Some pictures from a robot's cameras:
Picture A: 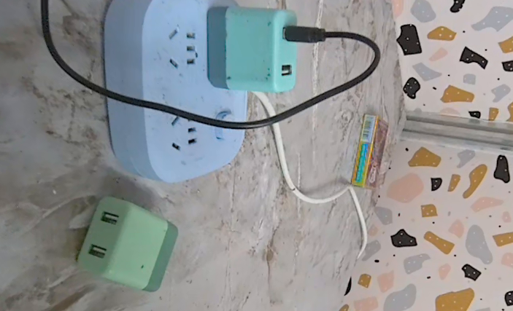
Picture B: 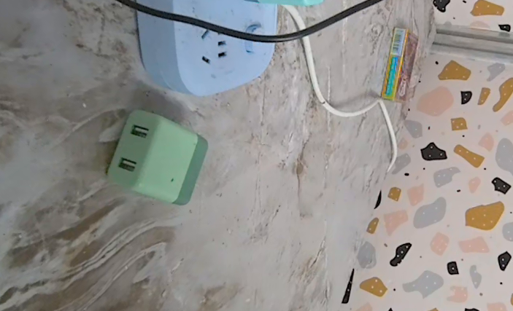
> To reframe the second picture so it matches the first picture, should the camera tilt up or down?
Up
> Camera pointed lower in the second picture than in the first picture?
Yes
